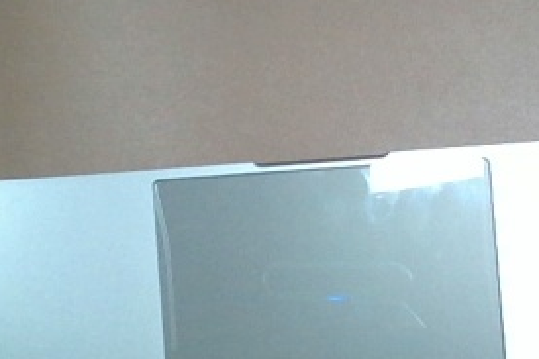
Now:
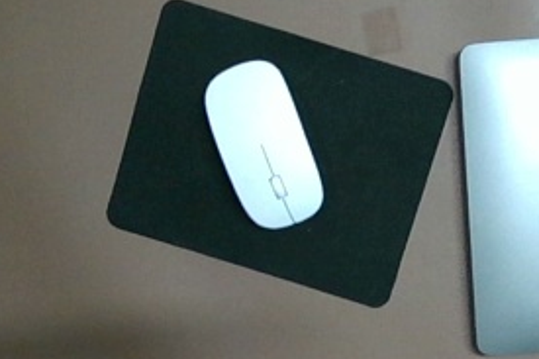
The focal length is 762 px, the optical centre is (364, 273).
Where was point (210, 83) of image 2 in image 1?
out of view
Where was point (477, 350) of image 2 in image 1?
out of view
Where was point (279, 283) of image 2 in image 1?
out of view
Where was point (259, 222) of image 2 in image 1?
out of view
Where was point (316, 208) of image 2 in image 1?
out of view
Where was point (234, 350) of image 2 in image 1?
out of view
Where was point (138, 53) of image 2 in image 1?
out of view
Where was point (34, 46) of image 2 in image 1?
out of view
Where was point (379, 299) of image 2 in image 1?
out of view
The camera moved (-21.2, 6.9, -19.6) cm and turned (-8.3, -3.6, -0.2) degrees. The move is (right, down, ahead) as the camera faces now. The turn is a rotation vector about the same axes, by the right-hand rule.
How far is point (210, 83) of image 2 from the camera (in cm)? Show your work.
Match in image 1: out of view, so can't triangulate
Depth by eye ≈ 50.7 cm
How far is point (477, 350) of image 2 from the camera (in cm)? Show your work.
Match in image 1: out of view, so can't triangulate
Depth by eye ≈ 53.4 cm
